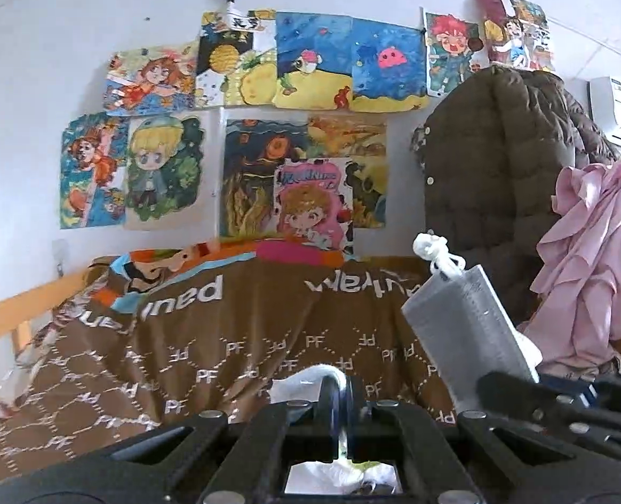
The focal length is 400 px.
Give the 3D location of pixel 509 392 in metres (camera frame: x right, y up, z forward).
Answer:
(0.097, -0.067, 0.168)

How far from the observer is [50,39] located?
42.74 inches

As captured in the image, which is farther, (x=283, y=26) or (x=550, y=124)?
(x=283, y=26)

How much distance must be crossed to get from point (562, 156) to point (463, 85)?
1.155 feet

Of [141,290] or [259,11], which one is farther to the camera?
[259,11]

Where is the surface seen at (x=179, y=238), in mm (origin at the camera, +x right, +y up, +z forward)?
(-411, 48, 1209)

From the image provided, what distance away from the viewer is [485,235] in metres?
0.903

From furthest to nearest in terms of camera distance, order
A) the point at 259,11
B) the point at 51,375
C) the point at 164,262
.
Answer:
1. the point at 259,11
2. the point at 164,262
3. the point at 51,375

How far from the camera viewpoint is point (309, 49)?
1.217 metres

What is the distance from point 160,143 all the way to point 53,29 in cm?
70.8

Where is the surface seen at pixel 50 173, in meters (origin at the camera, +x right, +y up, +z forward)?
(-0.885, 0.287, 1.134)

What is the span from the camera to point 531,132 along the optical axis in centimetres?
78.9

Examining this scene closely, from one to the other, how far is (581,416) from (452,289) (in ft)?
0.310

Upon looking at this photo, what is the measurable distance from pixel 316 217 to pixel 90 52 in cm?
100.6

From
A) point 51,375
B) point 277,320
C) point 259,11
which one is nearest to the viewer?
point 51,375

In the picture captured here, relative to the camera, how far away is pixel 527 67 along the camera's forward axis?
129.3 cm

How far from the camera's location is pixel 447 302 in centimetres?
19.6

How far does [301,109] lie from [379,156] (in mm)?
295

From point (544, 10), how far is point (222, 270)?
5.655ft

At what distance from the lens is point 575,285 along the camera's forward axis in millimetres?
579

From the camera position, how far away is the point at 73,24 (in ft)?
3.590

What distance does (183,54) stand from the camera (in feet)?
3.812

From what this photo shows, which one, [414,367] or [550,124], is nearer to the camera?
[414,367]
